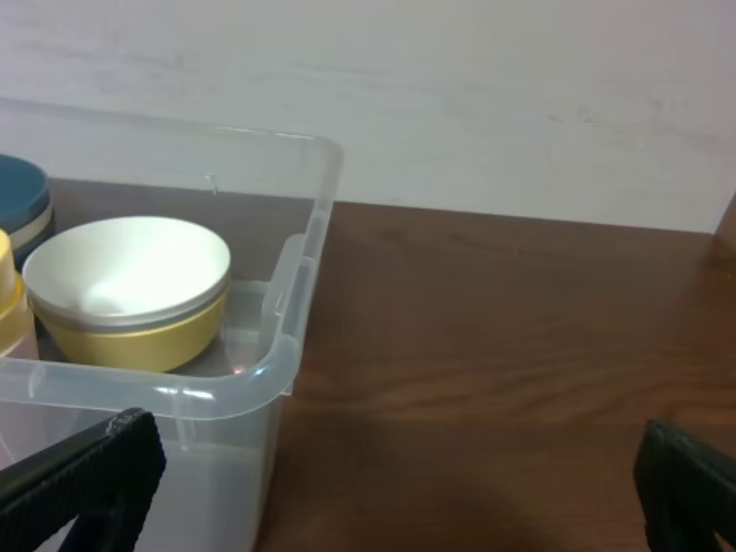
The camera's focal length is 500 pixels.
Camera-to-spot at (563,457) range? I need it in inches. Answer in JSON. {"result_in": 12.8}
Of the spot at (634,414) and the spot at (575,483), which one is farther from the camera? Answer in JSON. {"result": "spot at (634,414)"}
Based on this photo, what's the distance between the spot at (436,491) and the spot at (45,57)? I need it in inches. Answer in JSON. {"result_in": 21.4}
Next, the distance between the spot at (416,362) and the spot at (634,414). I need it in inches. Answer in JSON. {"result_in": 6.7}
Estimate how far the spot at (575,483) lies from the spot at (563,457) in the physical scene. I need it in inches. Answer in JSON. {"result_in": 0.8}
